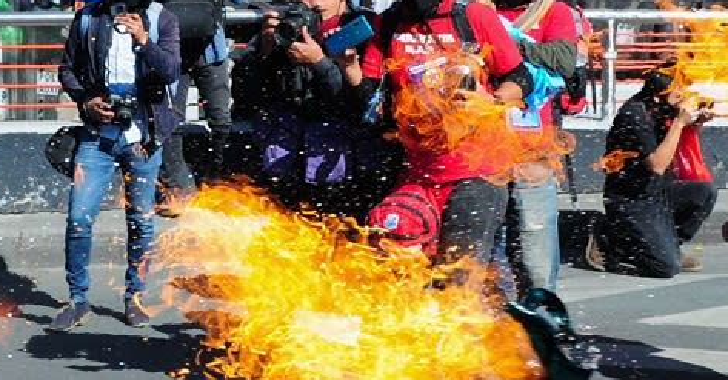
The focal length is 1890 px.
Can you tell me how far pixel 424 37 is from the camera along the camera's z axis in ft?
24.9

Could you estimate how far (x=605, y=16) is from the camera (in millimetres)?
12960

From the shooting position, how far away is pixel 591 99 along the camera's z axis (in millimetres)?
13411

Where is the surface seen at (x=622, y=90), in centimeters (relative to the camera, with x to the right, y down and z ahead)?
(185, -71, 1358)

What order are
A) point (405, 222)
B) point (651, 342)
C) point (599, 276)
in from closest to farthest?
point (405, 222) → point (651, 342) → point (599, 276)

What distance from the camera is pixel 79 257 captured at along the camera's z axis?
32.2ft

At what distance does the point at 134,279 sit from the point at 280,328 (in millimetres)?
1685

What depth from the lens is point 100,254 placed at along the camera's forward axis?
38.5 ft

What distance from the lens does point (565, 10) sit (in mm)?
8273

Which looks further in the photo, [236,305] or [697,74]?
[236,305]

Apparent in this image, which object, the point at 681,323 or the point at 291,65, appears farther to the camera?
the point at 681,323

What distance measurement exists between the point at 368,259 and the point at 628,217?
3864 millimetres

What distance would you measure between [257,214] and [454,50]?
8.99 feet

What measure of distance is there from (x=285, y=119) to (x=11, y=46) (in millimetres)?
3949

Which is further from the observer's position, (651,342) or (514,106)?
(651,342)

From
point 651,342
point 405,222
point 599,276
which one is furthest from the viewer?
point 599,276

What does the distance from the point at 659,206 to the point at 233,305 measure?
2755 mm

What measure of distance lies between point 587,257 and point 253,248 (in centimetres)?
317

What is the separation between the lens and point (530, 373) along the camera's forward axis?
753 centimetres

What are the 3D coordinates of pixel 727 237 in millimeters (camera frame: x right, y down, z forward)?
(1271, 167, 6639)

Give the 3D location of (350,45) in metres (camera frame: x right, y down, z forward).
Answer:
(-0.06, -0.60, 7.86)

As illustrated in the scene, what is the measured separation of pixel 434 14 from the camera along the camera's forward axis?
755 cm

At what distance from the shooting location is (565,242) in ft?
40.3
